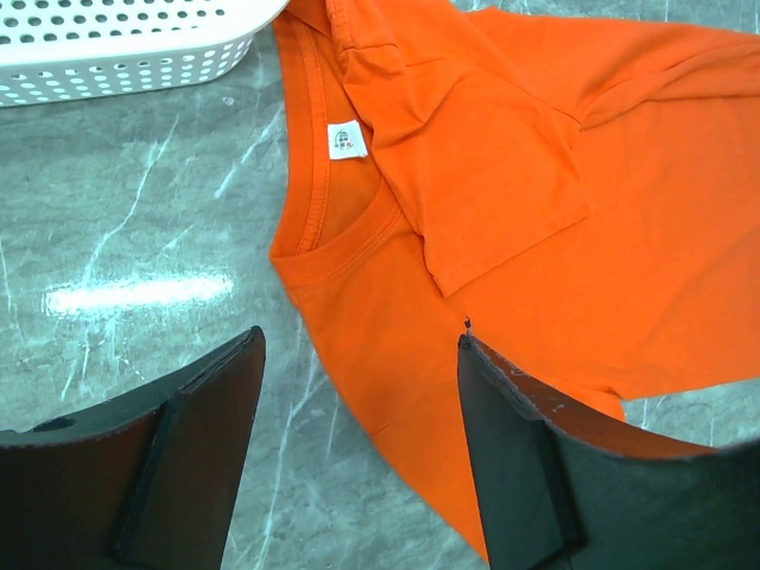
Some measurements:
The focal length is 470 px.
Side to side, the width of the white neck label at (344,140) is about 2.5 centimeters.
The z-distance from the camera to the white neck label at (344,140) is 32.2 centimeters.
